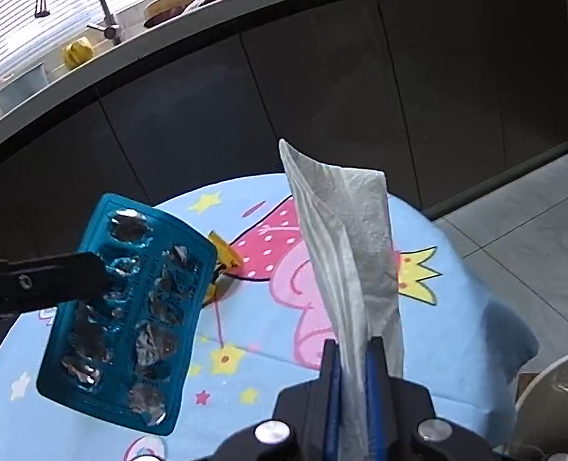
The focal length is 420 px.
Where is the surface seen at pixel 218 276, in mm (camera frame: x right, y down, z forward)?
(-63, 43, 388)

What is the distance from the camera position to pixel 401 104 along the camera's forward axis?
1.018 metres

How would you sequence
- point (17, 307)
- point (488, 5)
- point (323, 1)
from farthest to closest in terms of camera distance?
point (488, 5), point (323, 1), point (17, 307)

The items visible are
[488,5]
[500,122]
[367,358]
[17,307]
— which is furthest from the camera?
[500,122]

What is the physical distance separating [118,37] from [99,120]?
0.508 meters

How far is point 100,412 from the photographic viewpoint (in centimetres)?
15.3

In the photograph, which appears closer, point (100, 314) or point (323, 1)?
point (100, 314)

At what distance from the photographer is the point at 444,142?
110.7cm

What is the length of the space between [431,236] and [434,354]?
11.9cm

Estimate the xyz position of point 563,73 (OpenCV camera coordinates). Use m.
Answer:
(0.919, -0.554, 1.092)

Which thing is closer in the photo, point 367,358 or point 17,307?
point 367,358

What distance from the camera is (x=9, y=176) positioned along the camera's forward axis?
32.70 inches

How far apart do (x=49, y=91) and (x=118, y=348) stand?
84.0 centimetres

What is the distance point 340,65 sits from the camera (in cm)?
93.0

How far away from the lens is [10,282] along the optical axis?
127mm

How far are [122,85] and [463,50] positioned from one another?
2.855 ft

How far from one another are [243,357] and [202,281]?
11.5 cm

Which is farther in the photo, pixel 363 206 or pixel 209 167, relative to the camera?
pixel 209 167

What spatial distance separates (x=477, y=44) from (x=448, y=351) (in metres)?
1.051

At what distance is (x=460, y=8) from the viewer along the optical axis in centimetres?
91.8

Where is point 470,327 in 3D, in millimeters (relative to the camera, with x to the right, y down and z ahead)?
(119, 63, 241)

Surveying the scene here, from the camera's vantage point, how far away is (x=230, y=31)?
83.3 centimetres

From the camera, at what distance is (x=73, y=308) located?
0.158 meters
